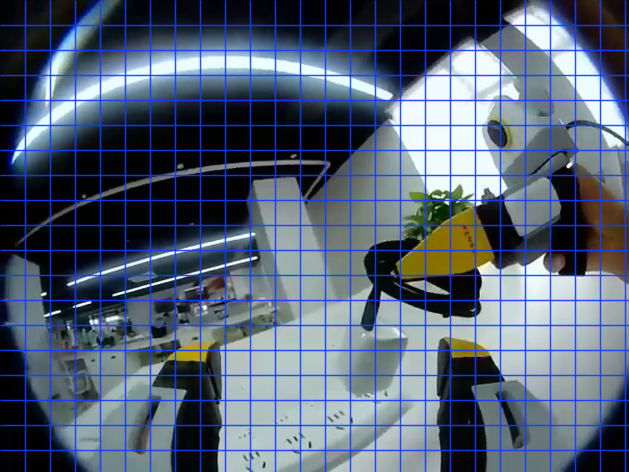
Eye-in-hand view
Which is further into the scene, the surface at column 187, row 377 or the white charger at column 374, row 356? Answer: The white charger at column 374, row 356
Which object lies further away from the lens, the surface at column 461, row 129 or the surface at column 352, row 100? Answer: The surface at column 352, row 100
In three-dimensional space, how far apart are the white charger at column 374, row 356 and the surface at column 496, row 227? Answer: Around 0.4 ft
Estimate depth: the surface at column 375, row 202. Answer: Around 9.3 ft
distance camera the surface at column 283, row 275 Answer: Around 8.8 ft
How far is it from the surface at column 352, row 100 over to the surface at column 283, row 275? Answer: Around 8.0 ft
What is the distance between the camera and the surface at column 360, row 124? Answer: Around 8.4 ft
